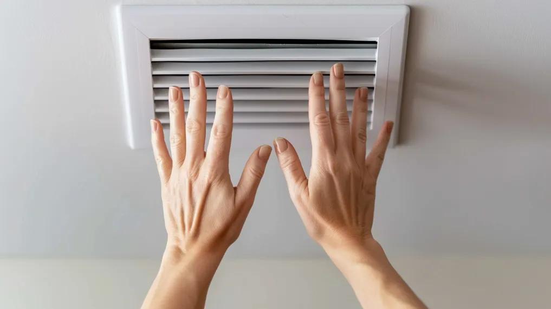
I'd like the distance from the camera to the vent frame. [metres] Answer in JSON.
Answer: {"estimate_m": 0.967}
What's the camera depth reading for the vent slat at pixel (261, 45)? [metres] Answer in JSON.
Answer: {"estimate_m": 0.989}
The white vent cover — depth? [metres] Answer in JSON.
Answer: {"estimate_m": 0.983}
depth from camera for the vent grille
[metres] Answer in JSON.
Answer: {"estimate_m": 1.005}
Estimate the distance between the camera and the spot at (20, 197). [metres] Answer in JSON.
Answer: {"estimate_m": 1.107}
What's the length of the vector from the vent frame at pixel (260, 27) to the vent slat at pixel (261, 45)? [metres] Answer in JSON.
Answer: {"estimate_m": 0.029}
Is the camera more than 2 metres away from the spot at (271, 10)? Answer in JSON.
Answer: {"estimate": false}
